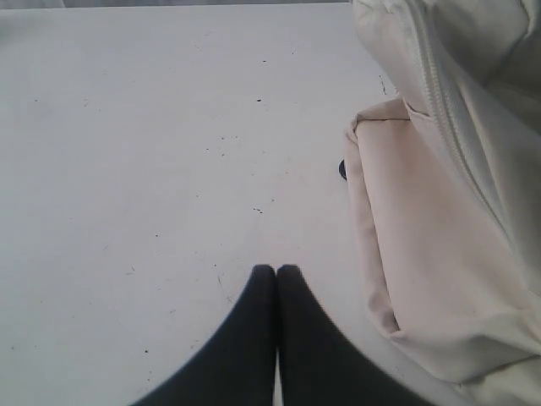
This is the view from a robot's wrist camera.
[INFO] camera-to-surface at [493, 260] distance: 22.4 cm
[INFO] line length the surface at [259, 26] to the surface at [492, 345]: 51.5 cm
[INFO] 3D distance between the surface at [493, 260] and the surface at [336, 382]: 19.4 cm
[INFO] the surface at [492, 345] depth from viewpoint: 18.7 cm
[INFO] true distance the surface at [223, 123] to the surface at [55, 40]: 34.2 cm
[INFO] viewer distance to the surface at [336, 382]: 6.4 cm
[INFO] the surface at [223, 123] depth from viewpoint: 41.4 cm
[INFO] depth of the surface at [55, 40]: 59.2 cm
